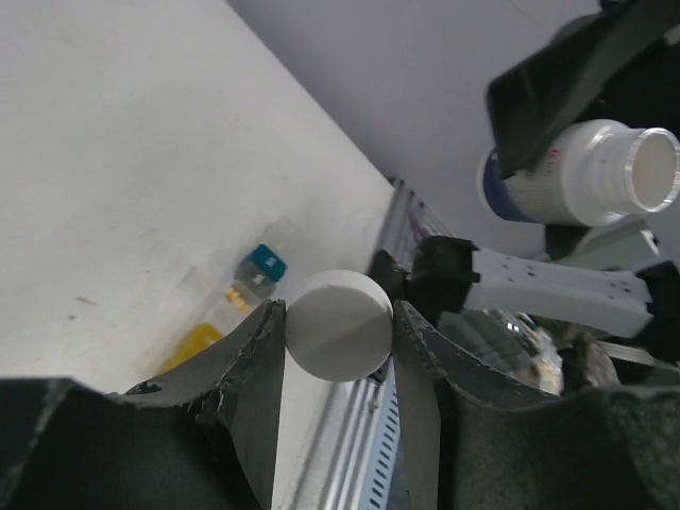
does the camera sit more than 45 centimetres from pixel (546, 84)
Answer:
nope
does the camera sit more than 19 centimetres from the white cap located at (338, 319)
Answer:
nope
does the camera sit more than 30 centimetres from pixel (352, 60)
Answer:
yep
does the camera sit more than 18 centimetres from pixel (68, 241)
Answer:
yep
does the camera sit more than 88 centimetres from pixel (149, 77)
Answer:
nope
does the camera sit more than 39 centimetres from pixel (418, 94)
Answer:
yep
